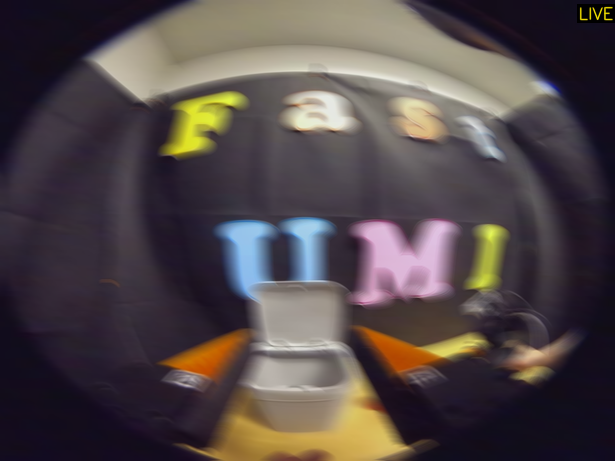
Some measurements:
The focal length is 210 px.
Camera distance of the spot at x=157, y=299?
About 22.9 inches

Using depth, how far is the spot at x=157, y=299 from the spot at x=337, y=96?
About 44.3 inches

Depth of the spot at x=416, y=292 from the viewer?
About 23.7 inches

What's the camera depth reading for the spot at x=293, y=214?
About 24.8 inches

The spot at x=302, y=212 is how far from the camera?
About 24.8 inches

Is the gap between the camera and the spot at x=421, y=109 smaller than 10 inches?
No

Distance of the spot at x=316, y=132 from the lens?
About 25.0 inches

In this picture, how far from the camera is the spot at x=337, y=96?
About 24.9 inches

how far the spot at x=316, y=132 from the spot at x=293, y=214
About 13.4 inches

